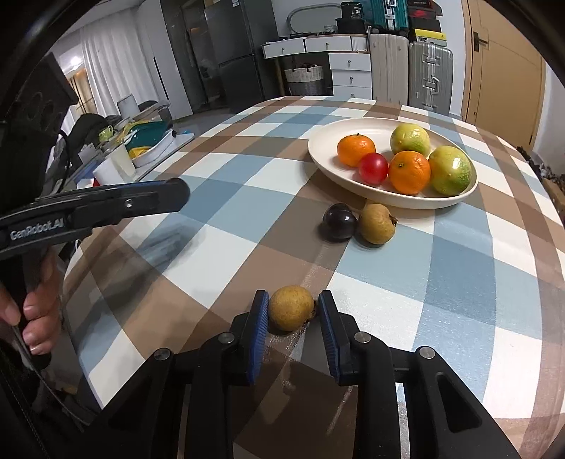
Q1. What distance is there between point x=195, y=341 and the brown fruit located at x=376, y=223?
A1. 16.0 cm

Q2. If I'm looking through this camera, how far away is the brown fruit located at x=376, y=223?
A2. 15.3 cm

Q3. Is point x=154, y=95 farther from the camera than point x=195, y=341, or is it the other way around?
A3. Point x=154, y=95

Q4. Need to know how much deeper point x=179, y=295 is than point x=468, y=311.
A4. 4.6 cm

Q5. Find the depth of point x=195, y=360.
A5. 6.8 cm

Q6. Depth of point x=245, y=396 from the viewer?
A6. 10.9 cm

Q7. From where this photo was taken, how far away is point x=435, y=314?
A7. 12.4 cm

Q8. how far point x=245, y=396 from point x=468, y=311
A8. 16.8 cm

